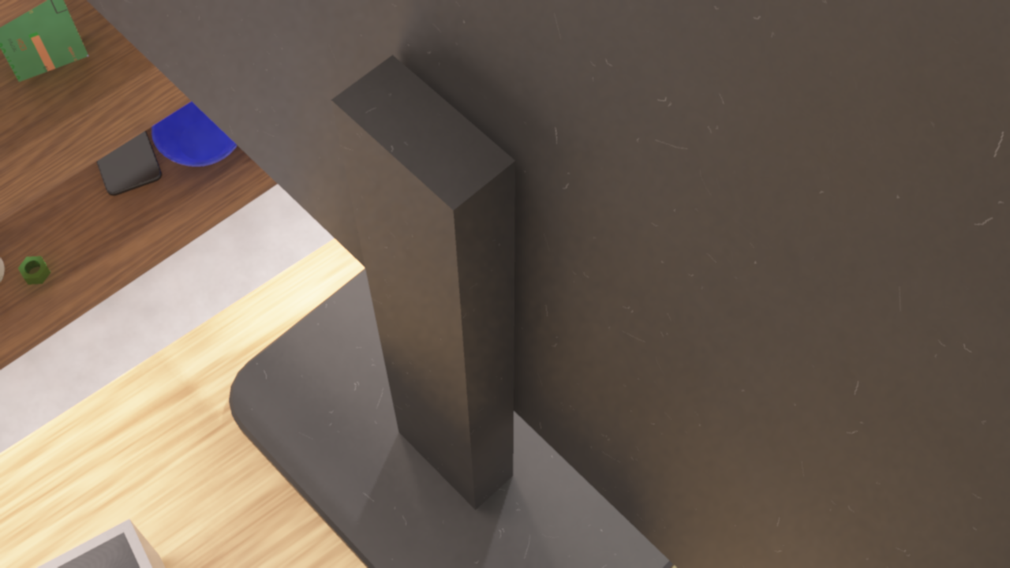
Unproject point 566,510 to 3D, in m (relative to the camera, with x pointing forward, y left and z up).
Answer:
(0.609, -0.029, -0.108)

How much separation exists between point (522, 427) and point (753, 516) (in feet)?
0.724

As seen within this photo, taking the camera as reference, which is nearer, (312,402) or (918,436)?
(918,436)

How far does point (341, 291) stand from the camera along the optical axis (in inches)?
26.21

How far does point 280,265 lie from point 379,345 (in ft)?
3.459

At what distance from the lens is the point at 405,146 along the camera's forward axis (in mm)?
383

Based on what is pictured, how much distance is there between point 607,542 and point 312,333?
7.20 inches

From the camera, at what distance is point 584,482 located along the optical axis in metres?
0.616

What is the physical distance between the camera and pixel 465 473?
0.576 m

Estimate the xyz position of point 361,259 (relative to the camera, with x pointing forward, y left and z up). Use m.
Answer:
(0.582, 0.065, 0.011)

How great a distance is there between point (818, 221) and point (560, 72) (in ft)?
0.269

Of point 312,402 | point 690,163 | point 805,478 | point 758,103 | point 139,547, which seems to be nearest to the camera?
point 758,103

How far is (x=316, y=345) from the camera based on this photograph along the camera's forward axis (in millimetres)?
651

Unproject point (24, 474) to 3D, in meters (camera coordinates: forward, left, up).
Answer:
(0.629, 0.236, -0.094)

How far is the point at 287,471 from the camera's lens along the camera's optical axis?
2.030 feet

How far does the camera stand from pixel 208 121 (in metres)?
1.771

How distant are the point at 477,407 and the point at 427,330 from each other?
51 mm

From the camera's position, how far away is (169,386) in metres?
0.651

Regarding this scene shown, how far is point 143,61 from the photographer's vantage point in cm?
151.0

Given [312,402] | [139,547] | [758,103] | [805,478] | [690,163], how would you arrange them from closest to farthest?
[758,103] < [690,163] < [805,478] < [139,547] < [312,402]

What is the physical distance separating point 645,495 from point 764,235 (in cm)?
20.9

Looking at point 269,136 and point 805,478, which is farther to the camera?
point 269,136

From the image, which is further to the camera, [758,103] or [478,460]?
[478,460]
